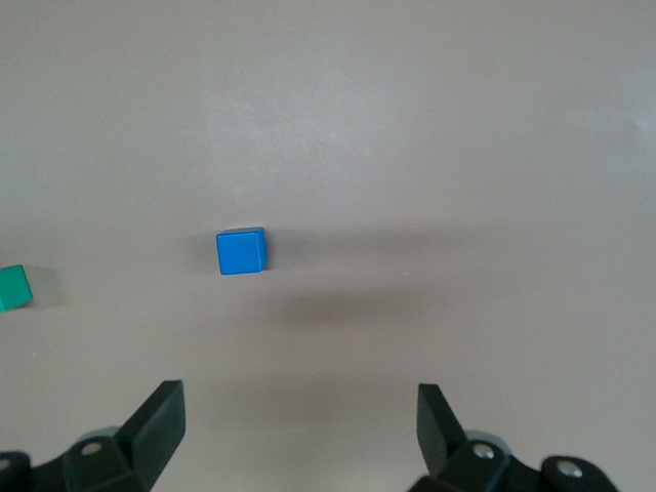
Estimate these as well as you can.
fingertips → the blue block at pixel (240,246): 32.5 cm
